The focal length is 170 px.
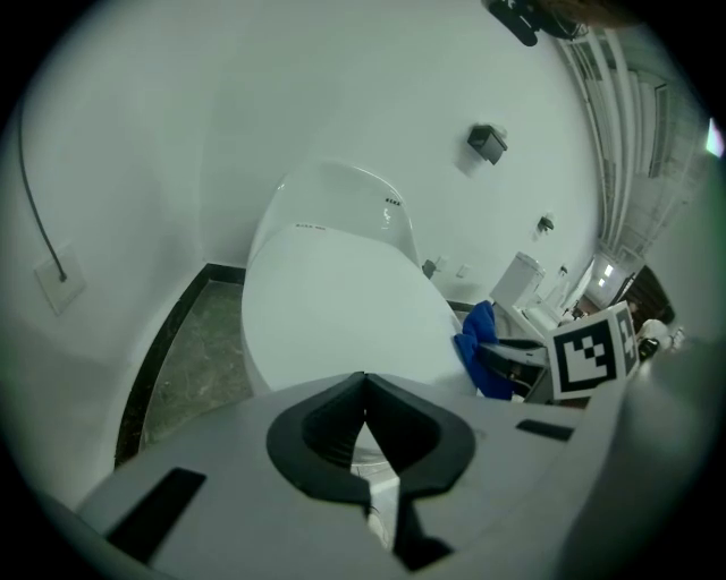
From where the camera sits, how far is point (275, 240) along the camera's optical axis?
28.4 centimetres

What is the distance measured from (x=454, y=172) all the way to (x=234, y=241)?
1086 mm

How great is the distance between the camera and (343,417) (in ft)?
0.255

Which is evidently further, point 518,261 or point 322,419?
point 518,261

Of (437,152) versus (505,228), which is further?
(505,228)

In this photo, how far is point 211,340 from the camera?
47.8 centimetres

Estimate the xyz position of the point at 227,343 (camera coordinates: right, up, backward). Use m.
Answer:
(-0.480, -0.191, -0.498)

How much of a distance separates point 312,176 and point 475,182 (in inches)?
34.92

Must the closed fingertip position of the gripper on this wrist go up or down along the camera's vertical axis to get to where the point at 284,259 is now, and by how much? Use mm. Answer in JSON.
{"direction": "up", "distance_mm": 99}

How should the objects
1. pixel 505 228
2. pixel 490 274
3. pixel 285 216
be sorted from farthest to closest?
pixel 490 274, pixel 505 228, pixel 285 216

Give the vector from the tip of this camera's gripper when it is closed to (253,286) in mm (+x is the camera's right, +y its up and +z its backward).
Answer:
(-140, 58, -76)

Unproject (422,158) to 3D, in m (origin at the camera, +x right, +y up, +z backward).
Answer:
(0.263, 0.586, -0.623)

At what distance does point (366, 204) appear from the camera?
0.441 meters

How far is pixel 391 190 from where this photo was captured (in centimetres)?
45.0

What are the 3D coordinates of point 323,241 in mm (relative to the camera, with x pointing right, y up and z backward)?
(-77, 96, -327)

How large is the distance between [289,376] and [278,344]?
32 mm

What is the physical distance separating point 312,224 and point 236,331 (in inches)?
20.22

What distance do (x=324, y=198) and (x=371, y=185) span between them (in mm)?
138

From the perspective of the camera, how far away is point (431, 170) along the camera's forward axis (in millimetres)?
666

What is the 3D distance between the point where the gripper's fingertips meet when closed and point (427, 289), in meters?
0.271

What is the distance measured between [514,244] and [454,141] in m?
1.026

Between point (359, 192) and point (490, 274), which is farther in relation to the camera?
point (490, 274)

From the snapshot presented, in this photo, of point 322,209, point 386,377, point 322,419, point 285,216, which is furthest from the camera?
point 322,209

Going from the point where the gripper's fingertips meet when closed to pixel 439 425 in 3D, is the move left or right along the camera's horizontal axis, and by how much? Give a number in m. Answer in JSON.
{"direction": "right", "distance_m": 0.021}

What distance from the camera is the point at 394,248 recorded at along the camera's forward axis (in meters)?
0.462

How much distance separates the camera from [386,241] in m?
0.487

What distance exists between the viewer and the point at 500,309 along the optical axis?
94.1 cm
